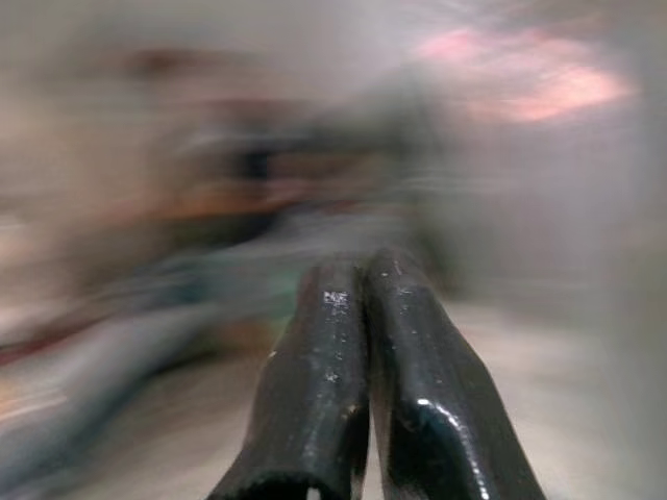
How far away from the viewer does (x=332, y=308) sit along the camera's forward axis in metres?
0.070

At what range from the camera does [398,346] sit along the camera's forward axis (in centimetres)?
6.2
